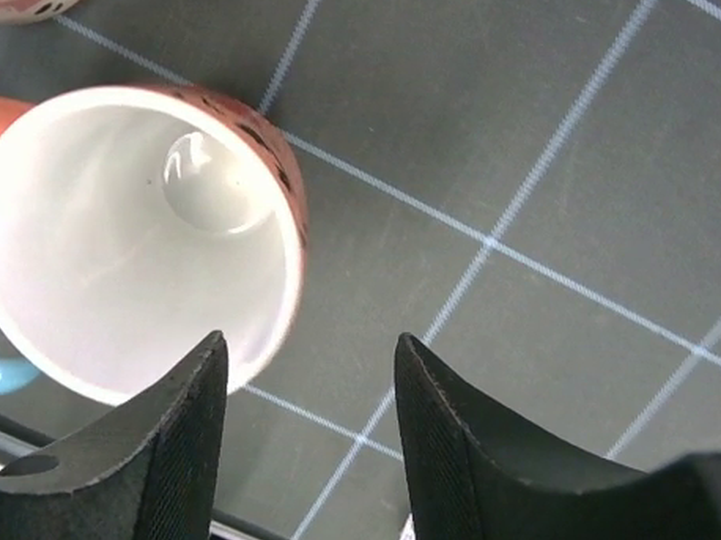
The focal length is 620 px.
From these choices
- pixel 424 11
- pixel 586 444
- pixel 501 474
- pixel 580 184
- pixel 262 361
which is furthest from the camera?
pixel 586 444

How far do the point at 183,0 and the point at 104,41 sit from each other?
34 millimetres

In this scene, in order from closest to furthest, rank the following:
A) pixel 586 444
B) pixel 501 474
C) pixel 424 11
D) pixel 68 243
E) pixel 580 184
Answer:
pixel 501 474 < pixel 68 243 < pixel 424 11 < pixel 580 184 < pixel 586 444

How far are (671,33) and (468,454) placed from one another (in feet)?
0.665

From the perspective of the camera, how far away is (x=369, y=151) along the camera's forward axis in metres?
0.237

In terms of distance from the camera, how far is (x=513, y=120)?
0.765 feet

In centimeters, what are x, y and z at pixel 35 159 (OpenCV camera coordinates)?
(-8.0, -2.7, 14.6)

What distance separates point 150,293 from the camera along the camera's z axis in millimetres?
194

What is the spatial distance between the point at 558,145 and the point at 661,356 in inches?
4.12

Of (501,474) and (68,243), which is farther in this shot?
(68,243)

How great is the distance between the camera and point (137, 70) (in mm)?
226

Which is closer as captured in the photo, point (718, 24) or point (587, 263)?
point (718, 24)

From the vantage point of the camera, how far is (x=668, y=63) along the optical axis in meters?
0.226

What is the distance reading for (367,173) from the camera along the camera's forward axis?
0.240 metres

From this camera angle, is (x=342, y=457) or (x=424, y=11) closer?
(x=424, y=11)

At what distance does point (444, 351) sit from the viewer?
26.8cm

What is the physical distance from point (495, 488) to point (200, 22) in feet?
0.673

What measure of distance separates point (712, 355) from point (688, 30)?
133mm

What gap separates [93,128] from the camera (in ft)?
0.525

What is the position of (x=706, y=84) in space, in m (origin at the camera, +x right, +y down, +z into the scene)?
(0.124, -0.067, 0.229)

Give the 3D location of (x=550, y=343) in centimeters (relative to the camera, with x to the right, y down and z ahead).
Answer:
(8.0, 3.1, 26.7)

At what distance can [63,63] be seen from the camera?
0.736 feet

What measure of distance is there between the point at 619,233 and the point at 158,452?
8.53 inches
